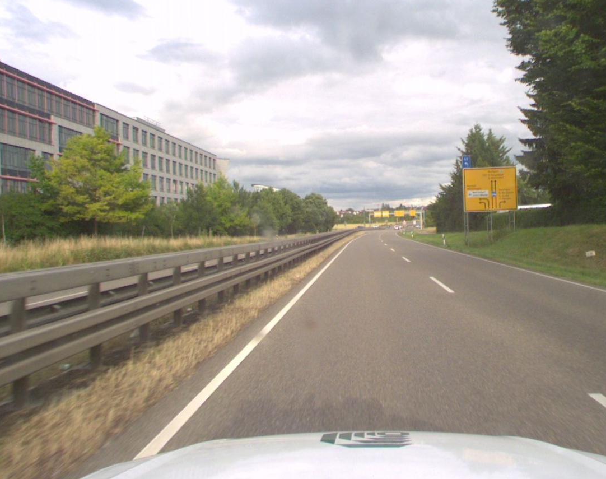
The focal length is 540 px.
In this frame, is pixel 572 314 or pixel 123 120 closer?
pixel 572 314

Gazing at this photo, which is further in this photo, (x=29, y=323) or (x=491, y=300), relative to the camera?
(x=491, y=300)

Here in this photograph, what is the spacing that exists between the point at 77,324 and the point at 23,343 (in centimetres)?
79

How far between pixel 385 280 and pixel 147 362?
34.1 feet

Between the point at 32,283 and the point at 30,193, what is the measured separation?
4581 centimetres

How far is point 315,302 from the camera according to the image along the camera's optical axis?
11383 millimetres

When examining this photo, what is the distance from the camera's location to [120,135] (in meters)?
81.1

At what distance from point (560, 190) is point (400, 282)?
103 feet

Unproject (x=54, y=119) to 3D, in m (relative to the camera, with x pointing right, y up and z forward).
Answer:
(-27.56, 13.49, 64.48)

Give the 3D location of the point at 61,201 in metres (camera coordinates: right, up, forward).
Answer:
(-18.32, 2.92, 44.32)

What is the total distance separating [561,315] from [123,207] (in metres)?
46.9

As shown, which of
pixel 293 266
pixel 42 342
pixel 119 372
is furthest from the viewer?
pixel 293 266

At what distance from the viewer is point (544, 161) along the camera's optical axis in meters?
42.1

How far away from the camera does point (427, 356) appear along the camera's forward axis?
633cm

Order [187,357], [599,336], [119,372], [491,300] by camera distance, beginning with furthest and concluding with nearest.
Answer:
[491,300]
[599,336]
[187,357]
[119,372]

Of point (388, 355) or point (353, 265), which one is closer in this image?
point (388, 355)

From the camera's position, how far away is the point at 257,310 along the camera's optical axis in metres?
10.2

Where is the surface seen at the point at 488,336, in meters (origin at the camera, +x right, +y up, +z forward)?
(2.57, -1.31, 7.23)

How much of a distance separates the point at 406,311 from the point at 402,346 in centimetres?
302

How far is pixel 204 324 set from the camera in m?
8.66

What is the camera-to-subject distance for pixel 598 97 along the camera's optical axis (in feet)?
65.5

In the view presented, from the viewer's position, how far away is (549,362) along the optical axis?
5824 millimetres

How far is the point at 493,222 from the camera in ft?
210
